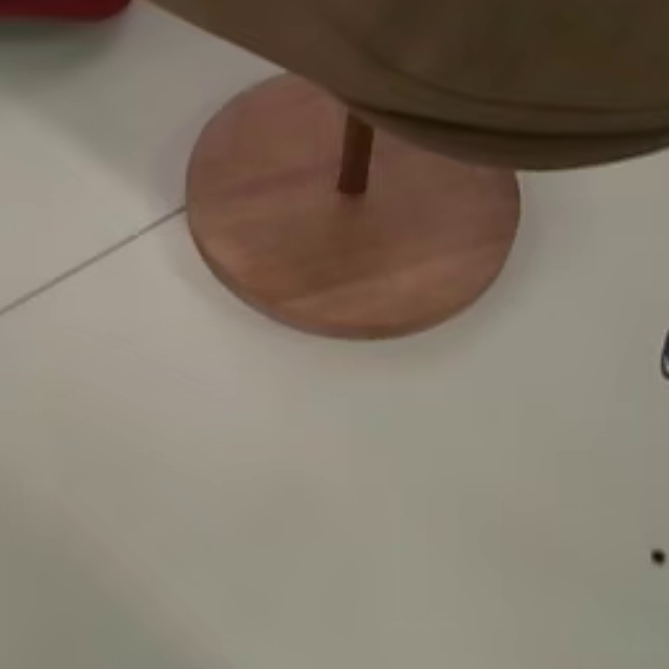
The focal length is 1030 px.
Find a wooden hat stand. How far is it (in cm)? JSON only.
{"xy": [346, 231], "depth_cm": 40.9}
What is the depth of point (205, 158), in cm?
42.8
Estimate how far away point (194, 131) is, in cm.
44.8
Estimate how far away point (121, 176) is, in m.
0.435
